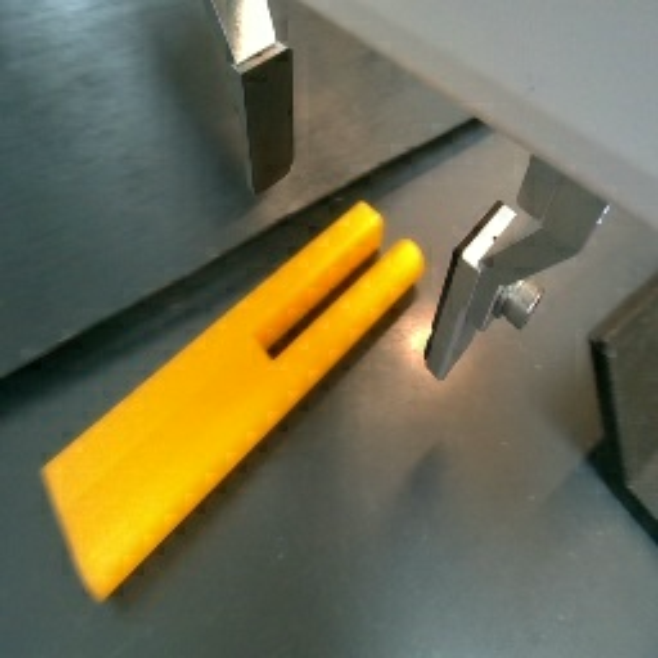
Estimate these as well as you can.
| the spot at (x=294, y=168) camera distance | 19.7 cm |
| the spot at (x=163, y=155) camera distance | 17.5 cm |
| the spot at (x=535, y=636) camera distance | 11.7 cm |
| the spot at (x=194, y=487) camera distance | 12.9 cm |
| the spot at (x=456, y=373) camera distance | 16.2 cm |
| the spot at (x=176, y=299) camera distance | 18.4 cm |
